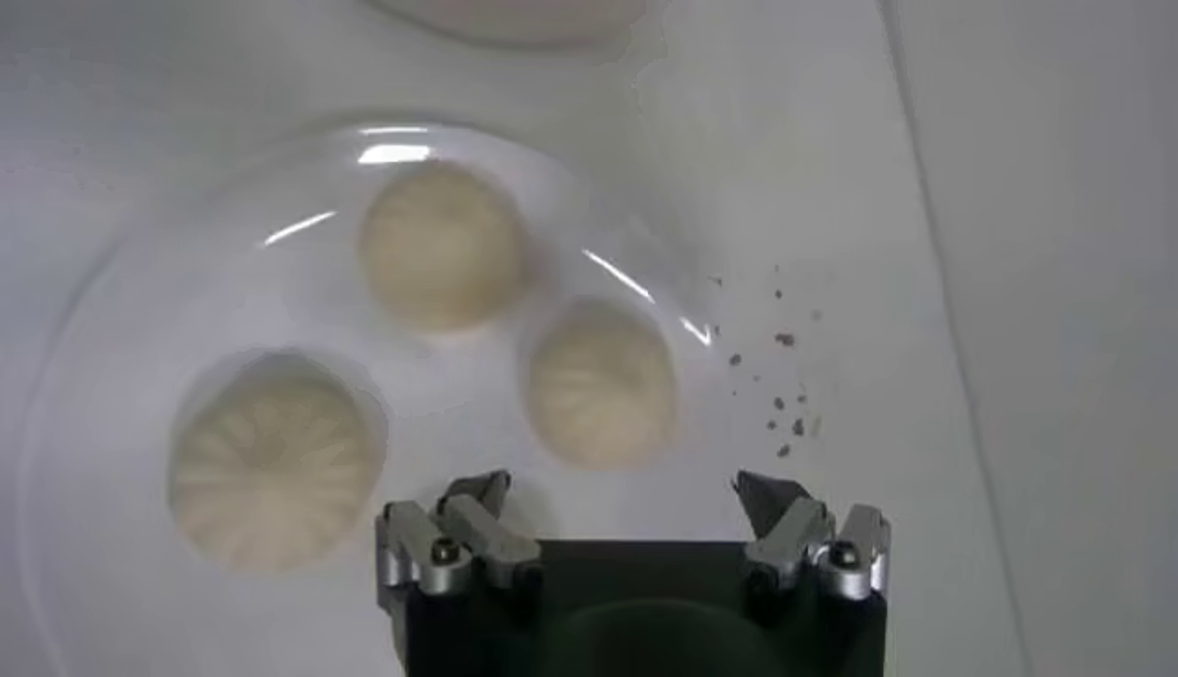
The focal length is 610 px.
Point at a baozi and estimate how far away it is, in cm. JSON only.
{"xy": [599, 381], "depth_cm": 33.6}
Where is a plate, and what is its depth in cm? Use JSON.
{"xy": [109, 313], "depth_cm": 25.3}
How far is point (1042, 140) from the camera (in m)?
0.493
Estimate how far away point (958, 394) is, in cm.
42.5
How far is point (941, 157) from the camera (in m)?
0.454
